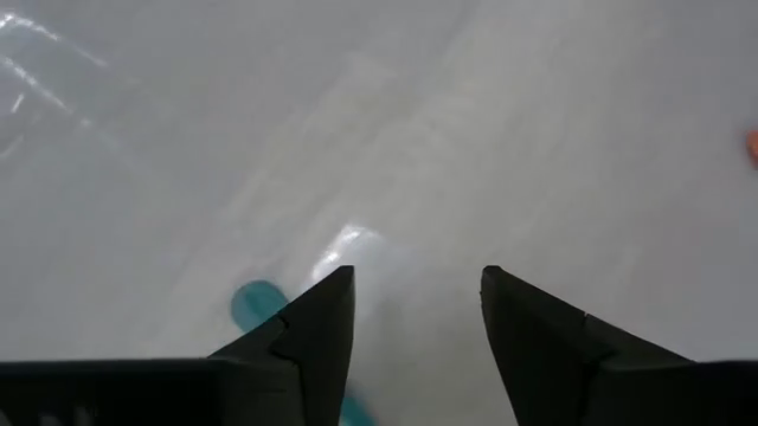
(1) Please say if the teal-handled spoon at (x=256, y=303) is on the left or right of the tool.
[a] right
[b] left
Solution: b
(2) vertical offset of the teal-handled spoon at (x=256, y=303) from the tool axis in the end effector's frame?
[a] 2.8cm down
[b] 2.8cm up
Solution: a
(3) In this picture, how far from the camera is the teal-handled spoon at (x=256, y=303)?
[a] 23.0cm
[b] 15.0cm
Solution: b
